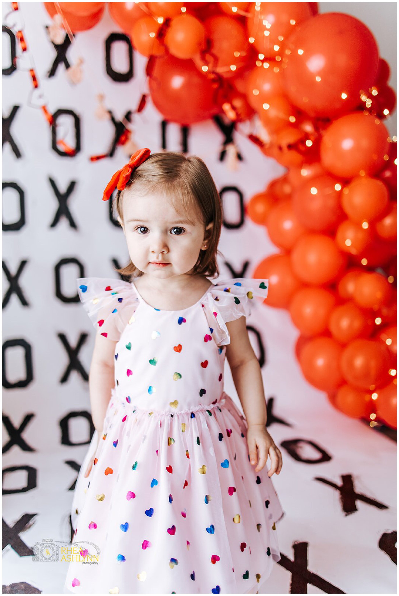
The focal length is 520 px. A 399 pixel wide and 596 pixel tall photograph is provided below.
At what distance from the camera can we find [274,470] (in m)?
1.04

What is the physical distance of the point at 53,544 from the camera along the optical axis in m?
1.22

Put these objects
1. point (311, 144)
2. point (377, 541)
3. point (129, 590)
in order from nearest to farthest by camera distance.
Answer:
point (129, 590), point (377, 541), point (311, 144)

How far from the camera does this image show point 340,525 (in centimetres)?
135

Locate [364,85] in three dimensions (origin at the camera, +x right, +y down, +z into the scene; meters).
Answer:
(0.44, -0.57, 1.39)

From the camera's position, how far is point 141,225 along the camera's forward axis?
96 centimetres

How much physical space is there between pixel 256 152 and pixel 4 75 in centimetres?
87

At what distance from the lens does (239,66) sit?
1556 mm

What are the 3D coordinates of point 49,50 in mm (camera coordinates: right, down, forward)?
(-482, -793, 1669)

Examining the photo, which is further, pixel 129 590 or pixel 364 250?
pixel 364 250

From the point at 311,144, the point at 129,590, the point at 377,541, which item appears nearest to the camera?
the point at 129,590

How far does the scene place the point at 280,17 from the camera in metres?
1.40

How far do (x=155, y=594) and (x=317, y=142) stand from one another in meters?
1.26

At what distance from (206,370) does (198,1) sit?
1.07 m

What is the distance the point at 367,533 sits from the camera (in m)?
1.31

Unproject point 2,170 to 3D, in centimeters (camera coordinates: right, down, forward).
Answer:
(-64, -41, 168)

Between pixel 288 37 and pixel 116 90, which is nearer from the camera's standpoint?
pixel 288 37

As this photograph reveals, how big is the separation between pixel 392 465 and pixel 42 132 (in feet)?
5.06

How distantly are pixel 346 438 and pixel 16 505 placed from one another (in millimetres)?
1075

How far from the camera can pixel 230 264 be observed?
1.88 metres

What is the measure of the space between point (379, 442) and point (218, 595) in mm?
1016

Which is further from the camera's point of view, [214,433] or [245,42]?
[245,42]

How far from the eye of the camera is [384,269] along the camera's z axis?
68.3 inches
